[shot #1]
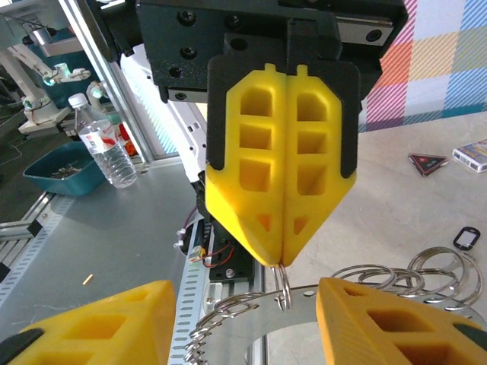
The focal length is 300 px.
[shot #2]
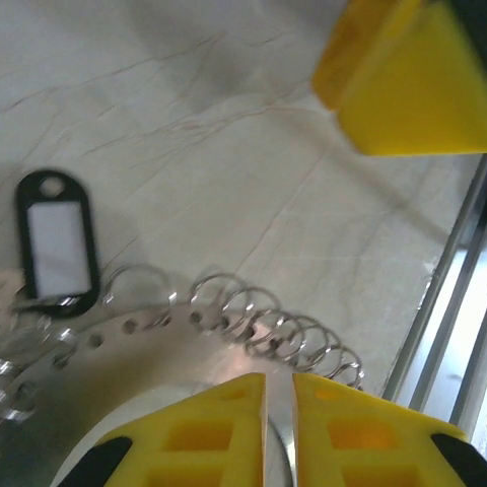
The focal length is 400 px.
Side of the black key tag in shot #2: left.
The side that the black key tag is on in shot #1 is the right.
